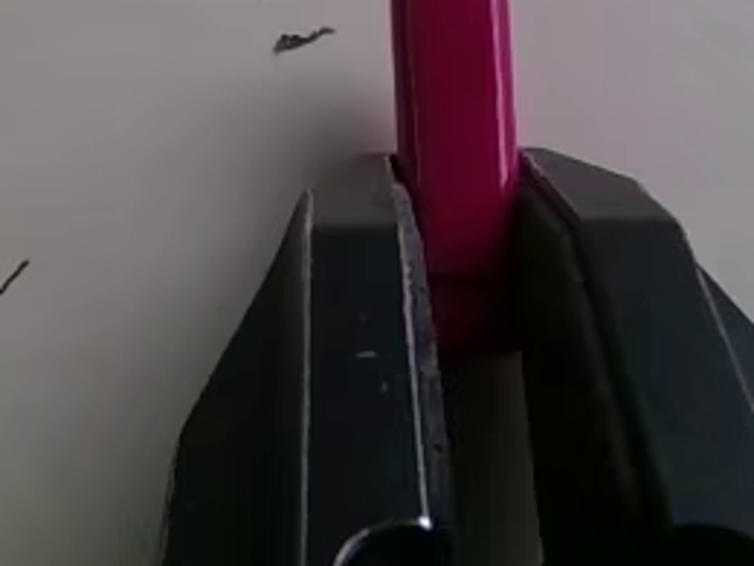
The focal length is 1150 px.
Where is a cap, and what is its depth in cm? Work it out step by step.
Location: (456, 105)
Opposite edges: (395, 165), (520, 156)
Apparent size = sqrt((520 - 395)^2 + (165 - 156)^2) = 125 px
Real size: about 1.0 cm
Distance = focal length * real size / apparent size = 1150 * 1.0 / 125 = 9.2 cm
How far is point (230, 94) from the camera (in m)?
0.116
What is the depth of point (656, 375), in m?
0.066
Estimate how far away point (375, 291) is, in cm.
7.2
